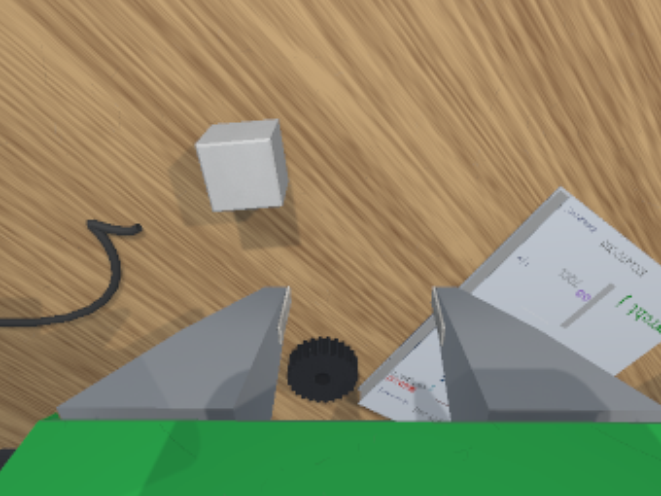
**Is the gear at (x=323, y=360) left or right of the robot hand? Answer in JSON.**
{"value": "left"}

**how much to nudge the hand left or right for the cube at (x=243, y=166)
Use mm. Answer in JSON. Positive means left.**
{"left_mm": 61}

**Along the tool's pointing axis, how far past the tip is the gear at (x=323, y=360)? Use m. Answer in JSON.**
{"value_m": 0.143}

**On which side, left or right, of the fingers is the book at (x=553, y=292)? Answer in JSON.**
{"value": "right"}

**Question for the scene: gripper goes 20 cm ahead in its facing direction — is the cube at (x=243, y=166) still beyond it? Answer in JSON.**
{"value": false}

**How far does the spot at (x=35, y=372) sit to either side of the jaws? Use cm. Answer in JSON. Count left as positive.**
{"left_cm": 25.6}

